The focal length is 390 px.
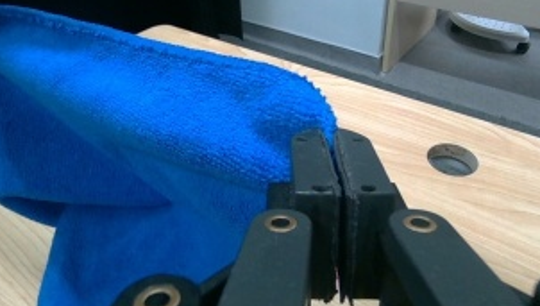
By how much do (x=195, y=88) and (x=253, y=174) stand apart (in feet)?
0.150

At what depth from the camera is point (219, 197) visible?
0.131m

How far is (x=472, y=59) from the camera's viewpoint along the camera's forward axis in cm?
164.4

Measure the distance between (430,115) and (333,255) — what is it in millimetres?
407

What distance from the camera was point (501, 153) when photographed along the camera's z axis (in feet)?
1.274

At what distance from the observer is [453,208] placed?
34.0cm

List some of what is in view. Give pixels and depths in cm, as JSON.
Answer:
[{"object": "cloth", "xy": [136, 136], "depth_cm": 14.6}, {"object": "table", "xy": [521, 208], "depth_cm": 33.3}]

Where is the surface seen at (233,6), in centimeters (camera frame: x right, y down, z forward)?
(-17.0, -68.7, 179.9)

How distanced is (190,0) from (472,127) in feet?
5.146

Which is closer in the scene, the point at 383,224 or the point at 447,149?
the point at 383,224

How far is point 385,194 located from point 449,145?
1.211 ft

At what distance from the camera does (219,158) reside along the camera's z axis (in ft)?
0.383

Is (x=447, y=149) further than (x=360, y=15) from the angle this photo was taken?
No

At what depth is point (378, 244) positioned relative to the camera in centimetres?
7.5

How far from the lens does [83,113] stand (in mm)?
166

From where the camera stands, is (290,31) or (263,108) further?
(290,31)

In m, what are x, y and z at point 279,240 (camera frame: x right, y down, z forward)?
(0.002, 0.014, 0.065)

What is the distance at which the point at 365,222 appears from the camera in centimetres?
7.6
